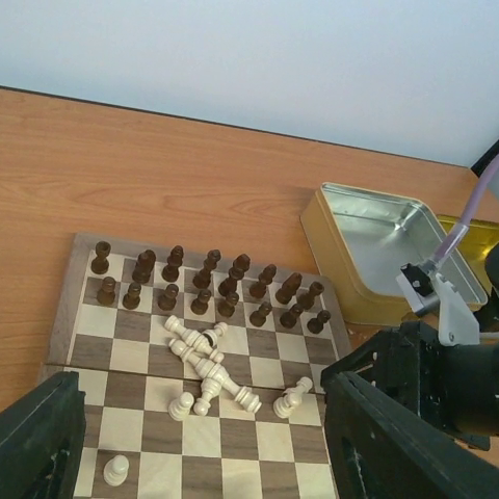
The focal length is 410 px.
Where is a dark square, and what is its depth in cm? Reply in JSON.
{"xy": [237, 431], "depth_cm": 32.0}
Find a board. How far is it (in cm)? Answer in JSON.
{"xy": [228, 452], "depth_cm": 30.9}
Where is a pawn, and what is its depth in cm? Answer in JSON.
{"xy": [167, 298], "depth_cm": 36.9}
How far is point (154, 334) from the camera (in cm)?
35.6
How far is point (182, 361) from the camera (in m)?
0.343
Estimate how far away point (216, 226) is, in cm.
50.8
